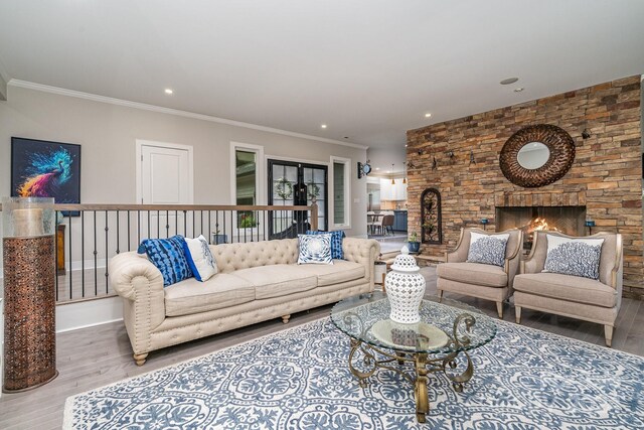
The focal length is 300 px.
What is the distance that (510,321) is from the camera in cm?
312

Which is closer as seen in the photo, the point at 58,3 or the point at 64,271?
the point at 58,3

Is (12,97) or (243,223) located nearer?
(12,97)

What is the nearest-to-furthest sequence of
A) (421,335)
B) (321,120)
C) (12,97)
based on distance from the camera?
(421,335), (12,97), (321,120)

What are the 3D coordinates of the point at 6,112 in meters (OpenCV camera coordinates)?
(-4.17, -1.36, 4.03)

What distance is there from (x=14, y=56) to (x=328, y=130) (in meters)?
4.89

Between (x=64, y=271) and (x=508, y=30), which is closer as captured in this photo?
(x=508, y=30)

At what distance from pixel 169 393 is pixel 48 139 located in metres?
4.34

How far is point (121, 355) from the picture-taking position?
244 centimetres

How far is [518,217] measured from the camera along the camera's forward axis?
5332 mm

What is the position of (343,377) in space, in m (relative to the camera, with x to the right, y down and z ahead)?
(0.15, 1.10, 2.06)

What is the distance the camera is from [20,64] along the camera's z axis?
11.8ft

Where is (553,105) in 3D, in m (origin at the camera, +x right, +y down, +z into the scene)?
(3.59, -1.70, 4.71)

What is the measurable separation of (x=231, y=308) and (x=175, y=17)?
2.63 metres

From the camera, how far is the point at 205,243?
10.2ft

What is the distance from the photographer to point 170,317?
243cm

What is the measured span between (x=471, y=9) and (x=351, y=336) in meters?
2.86

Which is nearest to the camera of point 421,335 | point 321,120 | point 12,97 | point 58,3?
point 421,335

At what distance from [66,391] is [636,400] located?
3.52m

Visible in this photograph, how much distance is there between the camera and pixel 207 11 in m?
2.63

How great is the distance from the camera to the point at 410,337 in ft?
6.02

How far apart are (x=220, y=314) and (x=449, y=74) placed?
12.7 ft

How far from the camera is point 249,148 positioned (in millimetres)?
6340
